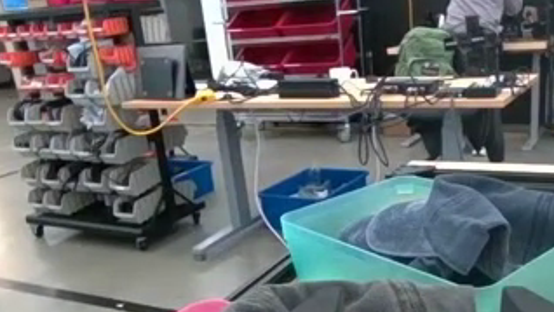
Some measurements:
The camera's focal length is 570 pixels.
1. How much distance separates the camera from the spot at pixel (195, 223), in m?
About 3.75 metres.
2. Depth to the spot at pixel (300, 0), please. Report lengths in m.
About 5.44 metres.
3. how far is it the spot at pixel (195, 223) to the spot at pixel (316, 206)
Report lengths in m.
About 3.23 metres.
